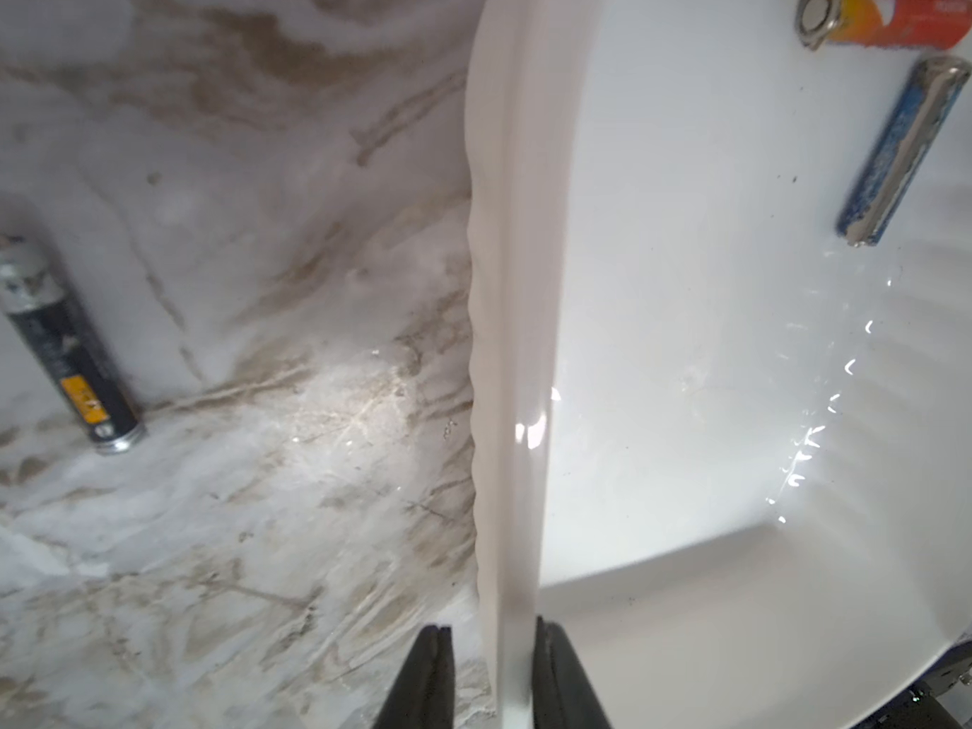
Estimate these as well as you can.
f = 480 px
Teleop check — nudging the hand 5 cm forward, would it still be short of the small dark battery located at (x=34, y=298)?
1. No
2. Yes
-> 1
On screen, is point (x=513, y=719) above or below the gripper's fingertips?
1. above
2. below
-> 2
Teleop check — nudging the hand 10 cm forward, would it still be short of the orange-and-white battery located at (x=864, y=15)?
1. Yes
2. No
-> 2
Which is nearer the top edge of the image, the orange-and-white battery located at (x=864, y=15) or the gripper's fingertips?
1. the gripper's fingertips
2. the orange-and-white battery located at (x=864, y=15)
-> 2
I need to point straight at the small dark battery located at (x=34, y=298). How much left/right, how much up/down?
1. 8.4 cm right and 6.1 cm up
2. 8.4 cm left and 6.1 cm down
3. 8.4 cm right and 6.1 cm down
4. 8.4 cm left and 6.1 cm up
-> 4
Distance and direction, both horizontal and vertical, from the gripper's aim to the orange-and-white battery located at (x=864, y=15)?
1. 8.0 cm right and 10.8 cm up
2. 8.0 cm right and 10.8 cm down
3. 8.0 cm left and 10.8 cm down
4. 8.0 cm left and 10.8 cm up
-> 1
